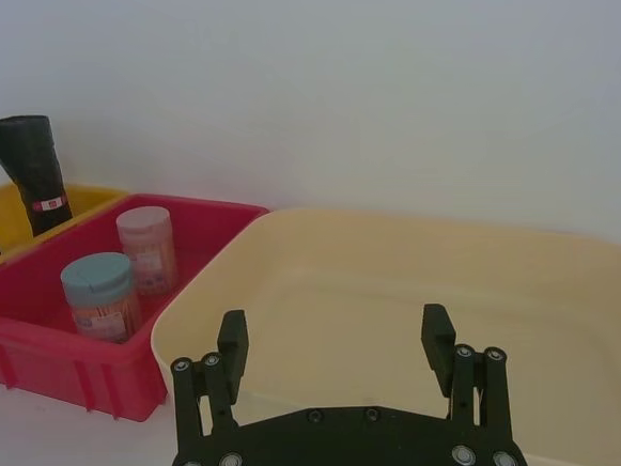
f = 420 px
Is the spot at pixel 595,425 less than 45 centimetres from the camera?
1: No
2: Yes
2: Yes
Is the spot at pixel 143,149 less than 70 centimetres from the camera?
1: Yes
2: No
1: Yes
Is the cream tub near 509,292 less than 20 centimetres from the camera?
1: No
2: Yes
1: No
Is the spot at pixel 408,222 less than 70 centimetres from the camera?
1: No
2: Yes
2: Yes
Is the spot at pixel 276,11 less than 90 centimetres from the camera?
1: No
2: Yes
2: Yes
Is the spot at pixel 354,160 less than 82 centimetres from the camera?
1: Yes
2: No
1: Yes
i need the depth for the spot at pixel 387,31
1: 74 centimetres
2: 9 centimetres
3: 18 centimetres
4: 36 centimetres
4: 36 centimetres
